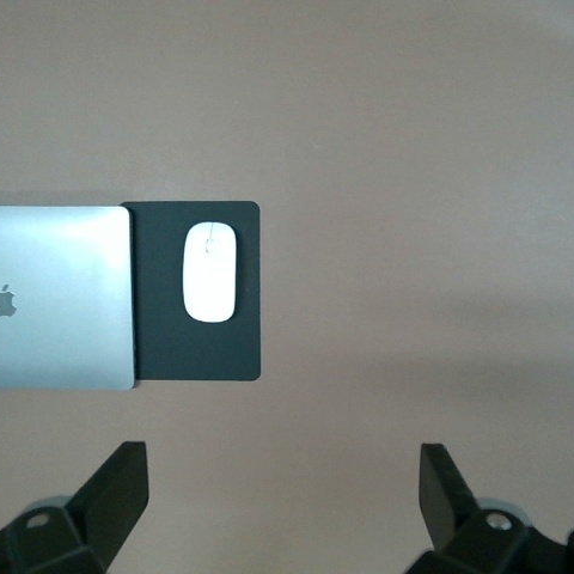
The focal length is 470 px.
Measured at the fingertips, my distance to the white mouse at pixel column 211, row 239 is thirty-nine centimetres.
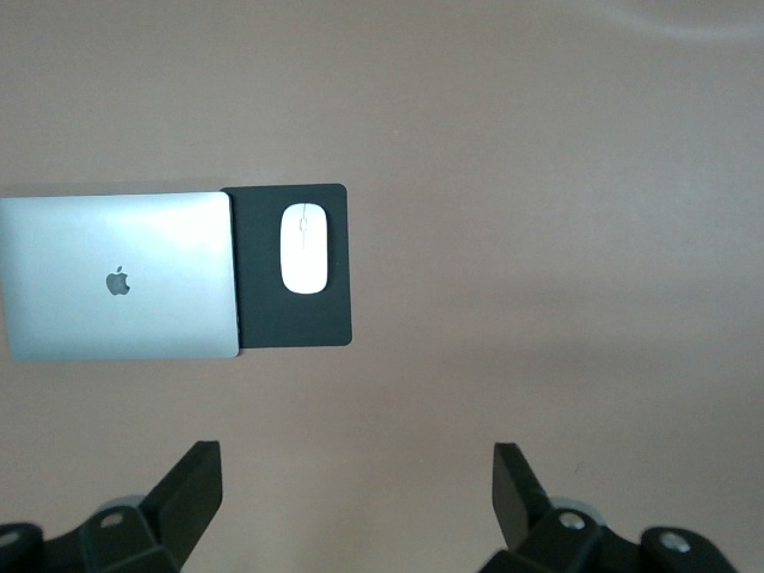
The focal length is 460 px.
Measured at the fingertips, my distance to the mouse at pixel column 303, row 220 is forty-five centimetres.
